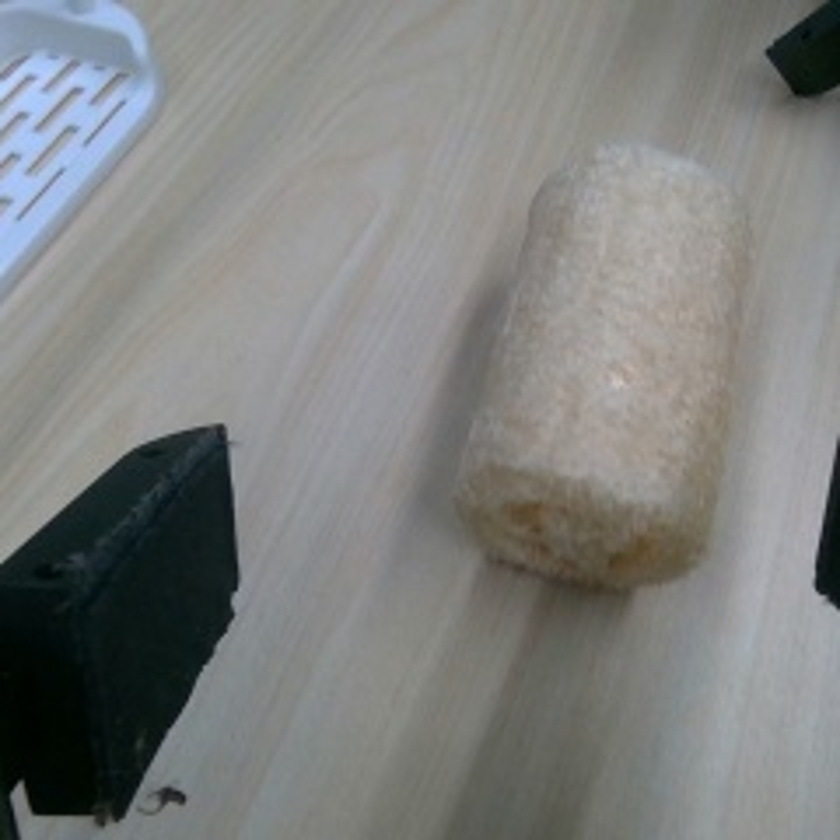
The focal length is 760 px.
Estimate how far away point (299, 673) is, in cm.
15.3
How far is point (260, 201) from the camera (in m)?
0.22
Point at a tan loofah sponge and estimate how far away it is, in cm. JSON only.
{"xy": [593, 456], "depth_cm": 12.4}
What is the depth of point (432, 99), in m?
0.24
